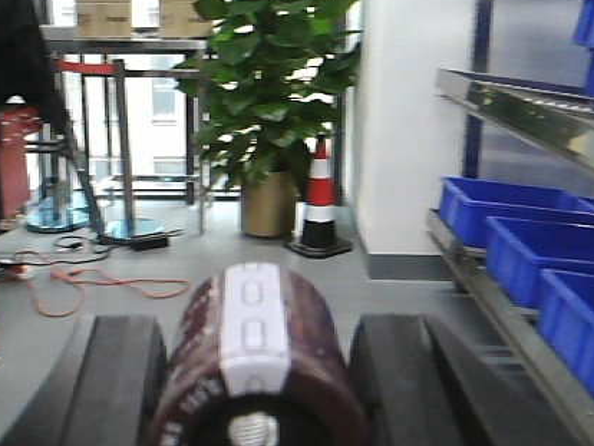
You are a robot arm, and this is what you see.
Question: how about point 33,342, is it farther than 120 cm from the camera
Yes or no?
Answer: yes

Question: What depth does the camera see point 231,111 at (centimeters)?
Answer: Looks like 328.2 cm.

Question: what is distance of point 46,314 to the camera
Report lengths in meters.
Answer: About 2.665 m.

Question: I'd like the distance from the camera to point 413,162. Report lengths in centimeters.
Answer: I'd say 295.3 cm.

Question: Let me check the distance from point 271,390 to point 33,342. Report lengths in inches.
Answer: 100.8 in or so.

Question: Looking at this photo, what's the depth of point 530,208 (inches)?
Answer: Estimated at 88.1 in.

